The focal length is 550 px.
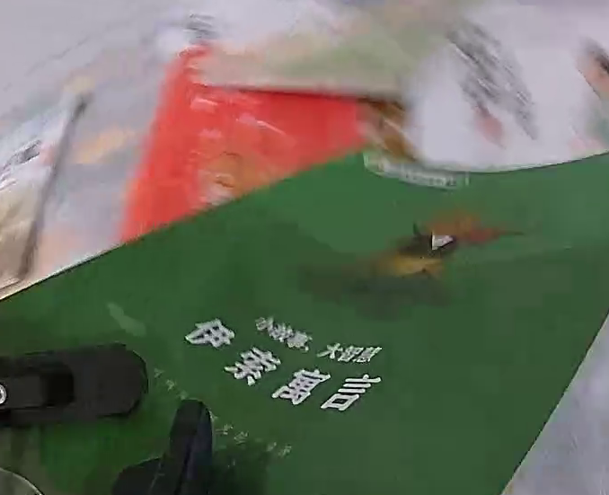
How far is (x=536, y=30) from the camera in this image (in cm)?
28.7

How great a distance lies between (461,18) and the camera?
0.320 metres

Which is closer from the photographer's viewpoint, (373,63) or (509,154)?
(509,154)

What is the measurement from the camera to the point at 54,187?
1.395 ft

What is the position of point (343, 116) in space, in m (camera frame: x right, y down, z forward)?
(0.023, -0.077, 0.319)

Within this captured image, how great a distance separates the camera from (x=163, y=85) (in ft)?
1.435

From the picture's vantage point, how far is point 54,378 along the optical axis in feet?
0.370

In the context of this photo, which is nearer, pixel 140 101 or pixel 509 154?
pixel 509 154

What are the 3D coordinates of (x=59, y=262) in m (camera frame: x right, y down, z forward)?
(-0.174, 0.010, 0.368)

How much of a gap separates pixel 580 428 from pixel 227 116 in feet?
0.937

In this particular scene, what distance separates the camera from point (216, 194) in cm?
33.4

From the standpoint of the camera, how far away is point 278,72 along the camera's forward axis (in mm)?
366

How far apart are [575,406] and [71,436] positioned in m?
0.185

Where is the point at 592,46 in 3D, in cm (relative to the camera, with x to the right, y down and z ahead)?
(16.3, -11.4, 26.8)

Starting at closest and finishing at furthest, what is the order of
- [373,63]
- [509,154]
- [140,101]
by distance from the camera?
[509,154], [373,63], [140,101]

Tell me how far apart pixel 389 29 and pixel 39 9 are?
0.424m

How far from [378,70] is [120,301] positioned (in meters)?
0.230

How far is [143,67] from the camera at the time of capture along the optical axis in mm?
477

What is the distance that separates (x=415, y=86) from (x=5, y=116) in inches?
19.01

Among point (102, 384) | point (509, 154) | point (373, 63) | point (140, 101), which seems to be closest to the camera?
point (102, 384)

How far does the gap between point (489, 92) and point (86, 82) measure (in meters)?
0.405

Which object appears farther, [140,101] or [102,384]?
[140,101]

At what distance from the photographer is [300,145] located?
32.2cm
